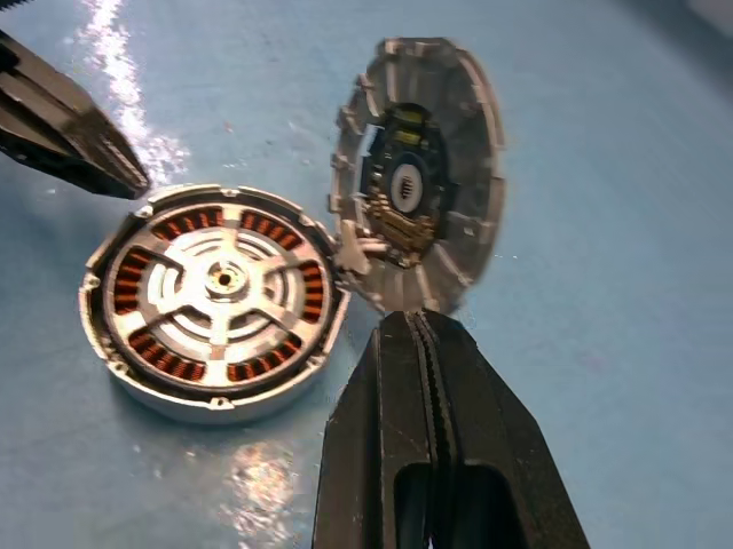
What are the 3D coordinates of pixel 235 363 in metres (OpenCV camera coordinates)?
(-0.046, 0.032, 0.165)

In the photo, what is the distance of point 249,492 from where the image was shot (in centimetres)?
17.0

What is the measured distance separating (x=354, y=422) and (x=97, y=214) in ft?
0.66

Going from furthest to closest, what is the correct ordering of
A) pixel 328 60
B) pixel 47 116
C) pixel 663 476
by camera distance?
pixel 328 60
pixel 663 476
pixel 47 116

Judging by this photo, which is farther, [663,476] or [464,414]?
[663,476]

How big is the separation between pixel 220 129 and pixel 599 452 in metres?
0.26

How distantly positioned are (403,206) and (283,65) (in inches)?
7.50

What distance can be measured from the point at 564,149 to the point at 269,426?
0.28 m

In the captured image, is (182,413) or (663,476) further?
(663,476)

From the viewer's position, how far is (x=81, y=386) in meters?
0.18

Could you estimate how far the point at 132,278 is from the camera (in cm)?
17.4

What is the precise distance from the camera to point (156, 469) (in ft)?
0.55

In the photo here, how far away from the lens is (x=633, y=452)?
215 millimetres

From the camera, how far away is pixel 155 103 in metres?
0.26

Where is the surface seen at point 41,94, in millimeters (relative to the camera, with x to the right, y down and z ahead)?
(-114, -65, 158)

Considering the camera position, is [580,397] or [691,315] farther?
[691,315]

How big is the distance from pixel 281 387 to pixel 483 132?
0.11 meters

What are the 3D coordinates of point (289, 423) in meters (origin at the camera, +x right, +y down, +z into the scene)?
(-0.030, 0.062, 0.187)

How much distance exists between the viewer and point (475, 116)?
12.6 centimetres

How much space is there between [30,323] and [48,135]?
80 mm

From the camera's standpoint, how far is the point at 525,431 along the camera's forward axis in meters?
0.07

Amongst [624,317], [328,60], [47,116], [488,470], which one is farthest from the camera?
[328,60]

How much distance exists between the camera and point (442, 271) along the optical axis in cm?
14.8
